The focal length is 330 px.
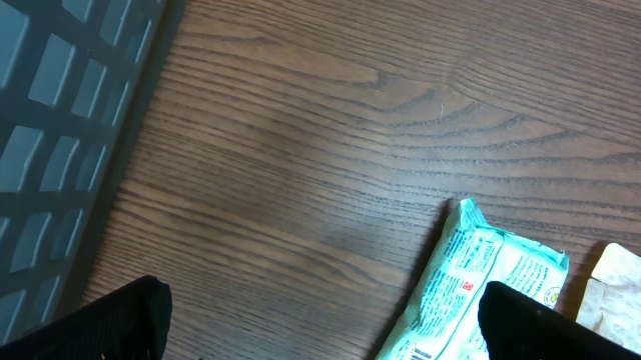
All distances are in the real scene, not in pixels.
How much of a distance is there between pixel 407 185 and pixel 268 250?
0.101 m

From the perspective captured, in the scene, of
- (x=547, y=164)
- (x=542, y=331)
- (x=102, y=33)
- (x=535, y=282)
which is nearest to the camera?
(x=542, y=331)

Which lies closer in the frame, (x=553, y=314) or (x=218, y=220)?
(x=553, y=314)

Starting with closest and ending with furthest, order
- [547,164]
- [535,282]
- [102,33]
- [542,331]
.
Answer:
[542,331] < [102,33] < [535,282] < [547,164]

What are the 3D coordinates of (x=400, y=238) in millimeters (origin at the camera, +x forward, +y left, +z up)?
(213, -51, -38)

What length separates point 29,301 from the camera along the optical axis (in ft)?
0.498

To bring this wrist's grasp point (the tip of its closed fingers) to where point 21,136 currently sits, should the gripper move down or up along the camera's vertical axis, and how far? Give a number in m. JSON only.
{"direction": "up", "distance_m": 0.050}

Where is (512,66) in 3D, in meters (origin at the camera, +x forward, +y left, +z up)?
(0.219, -0.129, 0.078)

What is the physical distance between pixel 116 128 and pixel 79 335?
0.146 metres

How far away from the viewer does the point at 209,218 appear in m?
0.216

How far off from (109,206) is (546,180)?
289 mm

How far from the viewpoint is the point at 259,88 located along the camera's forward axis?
0.724ft

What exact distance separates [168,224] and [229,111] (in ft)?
0.282

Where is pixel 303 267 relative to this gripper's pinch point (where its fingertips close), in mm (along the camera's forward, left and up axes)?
(118, 11, -23)

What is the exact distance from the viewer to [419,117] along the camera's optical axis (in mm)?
218

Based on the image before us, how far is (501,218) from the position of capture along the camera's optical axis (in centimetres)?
21.3

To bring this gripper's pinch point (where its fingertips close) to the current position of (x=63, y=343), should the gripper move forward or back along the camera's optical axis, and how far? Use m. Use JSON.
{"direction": "back", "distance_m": 0.035}

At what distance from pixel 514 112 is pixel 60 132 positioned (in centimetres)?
25.6

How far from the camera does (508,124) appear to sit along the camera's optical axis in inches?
8.52

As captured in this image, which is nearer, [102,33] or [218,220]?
[102,33]

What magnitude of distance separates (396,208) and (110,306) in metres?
0.171

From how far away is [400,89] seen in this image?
21.9 centimetres

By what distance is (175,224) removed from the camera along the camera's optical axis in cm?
21.6

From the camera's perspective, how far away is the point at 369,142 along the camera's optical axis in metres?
0.217

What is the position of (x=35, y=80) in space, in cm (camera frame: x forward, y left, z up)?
(11.9, 10.6, 3.7)

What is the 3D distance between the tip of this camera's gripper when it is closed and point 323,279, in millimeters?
121

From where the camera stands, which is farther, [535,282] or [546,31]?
[546,31]
